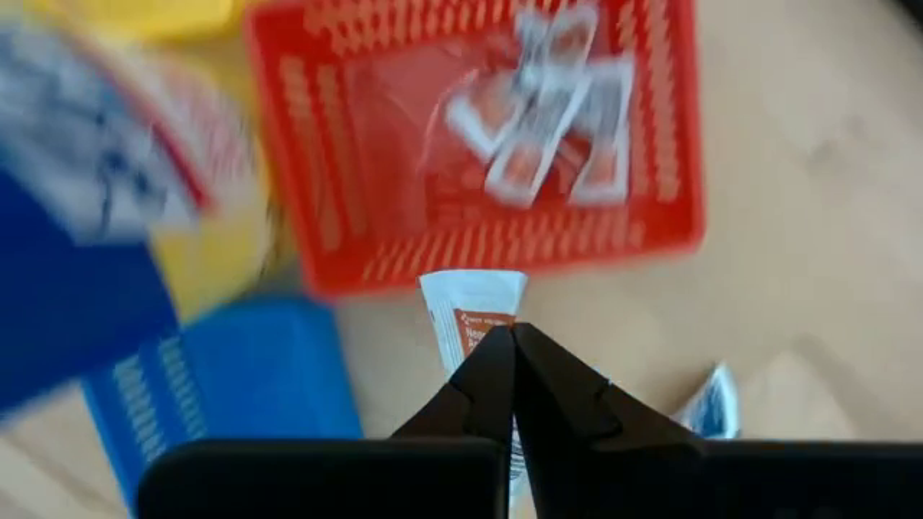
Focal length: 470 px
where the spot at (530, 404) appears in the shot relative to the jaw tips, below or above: below
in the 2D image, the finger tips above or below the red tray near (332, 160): below
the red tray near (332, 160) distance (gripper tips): 5.2 in
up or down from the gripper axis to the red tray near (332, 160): up
